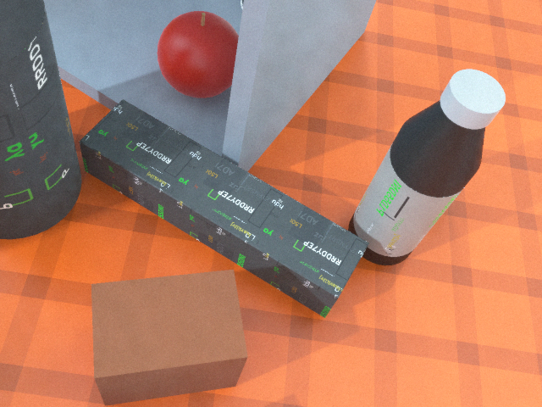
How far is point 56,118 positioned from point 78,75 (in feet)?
0.43

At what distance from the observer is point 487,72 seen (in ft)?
1.80

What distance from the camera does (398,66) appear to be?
0.54 metres

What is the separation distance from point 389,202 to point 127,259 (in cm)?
17.9

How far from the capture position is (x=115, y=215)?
0.41 meters

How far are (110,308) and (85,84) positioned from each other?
21.2cm

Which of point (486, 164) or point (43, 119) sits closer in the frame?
point (43, 119)

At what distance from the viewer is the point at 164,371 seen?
0.31m

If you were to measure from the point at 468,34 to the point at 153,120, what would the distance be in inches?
13.24

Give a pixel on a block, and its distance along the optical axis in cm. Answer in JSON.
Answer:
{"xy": [167, 336], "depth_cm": 31.1}

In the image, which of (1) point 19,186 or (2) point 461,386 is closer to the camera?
(1) point 19,186

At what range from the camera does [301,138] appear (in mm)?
475

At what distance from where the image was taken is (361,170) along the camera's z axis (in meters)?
0.47

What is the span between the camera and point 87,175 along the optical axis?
1.400 feet

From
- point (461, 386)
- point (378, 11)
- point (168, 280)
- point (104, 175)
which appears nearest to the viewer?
point (168, 280)

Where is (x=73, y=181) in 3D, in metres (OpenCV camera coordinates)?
(-0.134, -0.015, 0.396)

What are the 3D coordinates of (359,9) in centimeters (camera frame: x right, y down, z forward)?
(7.3, -15.9, 48.2)

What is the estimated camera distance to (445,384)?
1.272ft

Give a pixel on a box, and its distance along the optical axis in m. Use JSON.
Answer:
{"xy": [223, 206], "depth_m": 0.387}

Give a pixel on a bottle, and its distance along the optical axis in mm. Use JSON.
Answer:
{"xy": [427, 168], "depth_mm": 329}
